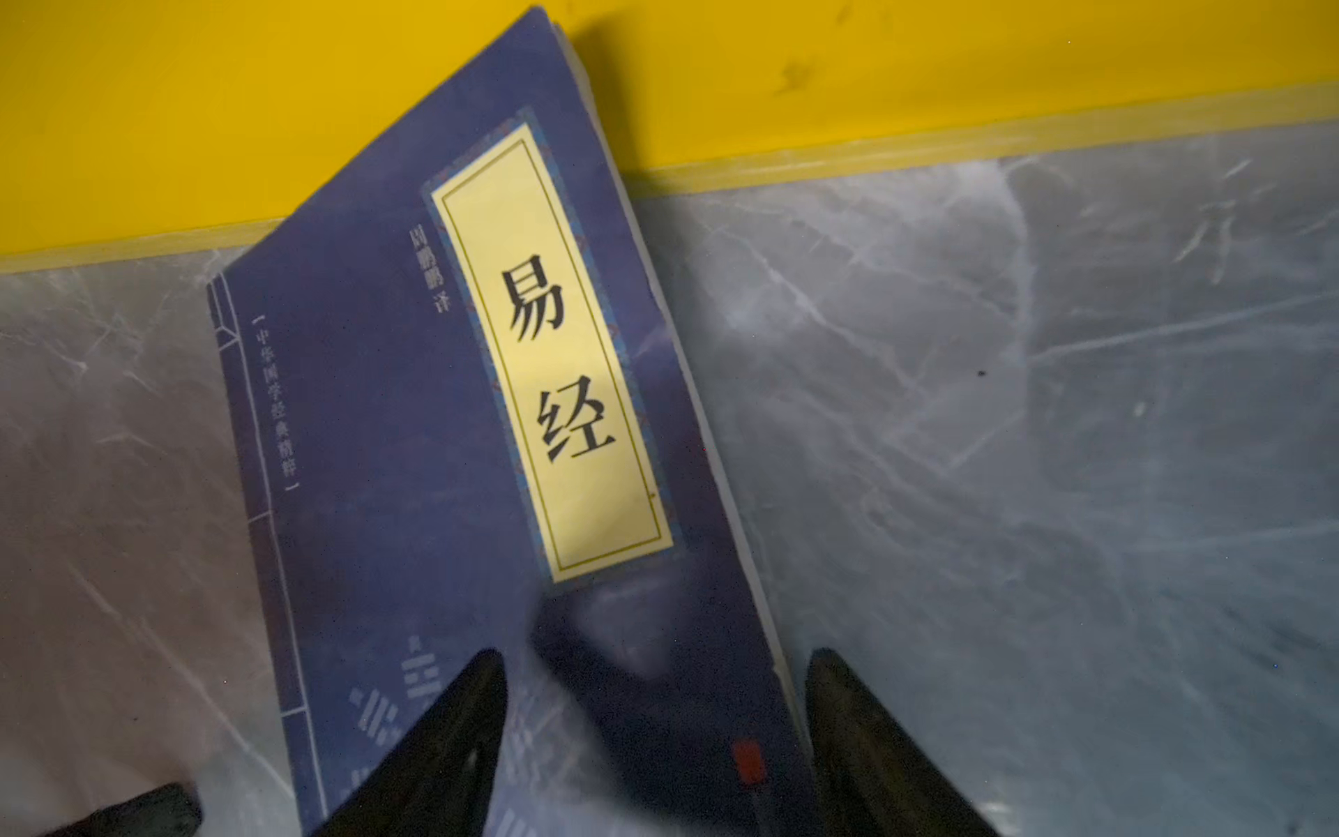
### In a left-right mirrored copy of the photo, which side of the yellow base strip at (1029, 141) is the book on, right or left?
Right.

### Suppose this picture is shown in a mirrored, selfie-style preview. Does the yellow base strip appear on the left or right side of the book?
Left.

